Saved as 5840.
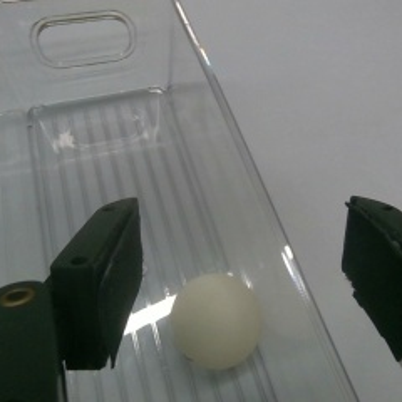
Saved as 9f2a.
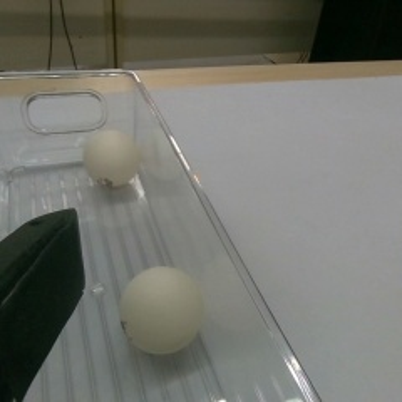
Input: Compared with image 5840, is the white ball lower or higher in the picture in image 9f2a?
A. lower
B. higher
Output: B. higher
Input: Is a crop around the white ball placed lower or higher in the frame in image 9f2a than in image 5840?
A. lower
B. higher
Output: B. higher
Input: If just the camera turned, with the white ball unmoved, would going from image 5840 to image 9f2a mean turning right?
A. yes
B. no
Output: A. yes
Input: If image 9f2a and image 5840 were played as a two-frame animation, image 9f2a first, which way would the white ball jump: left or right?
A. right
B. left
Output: A. right
